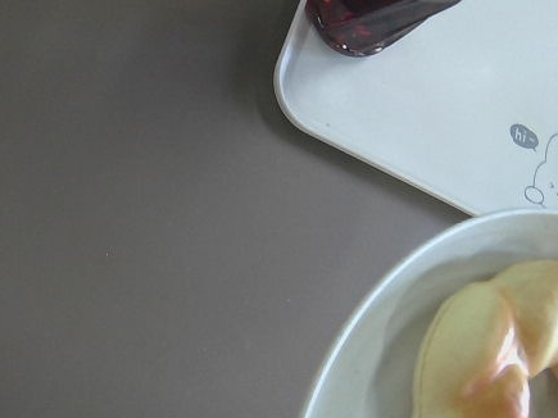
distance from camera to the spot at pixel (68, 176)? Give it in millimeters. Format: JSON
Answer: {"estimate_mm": 324}
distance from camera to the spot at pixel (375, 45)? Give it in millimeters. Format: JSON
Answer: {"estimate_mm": 388}
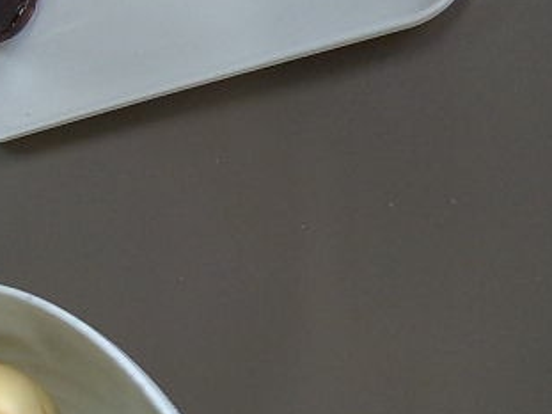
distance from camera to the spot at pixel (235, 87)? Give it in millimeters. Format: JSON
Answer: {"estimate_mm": 417}
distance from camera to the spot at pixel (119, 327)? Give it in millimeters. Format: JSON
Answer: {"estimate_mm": 426}
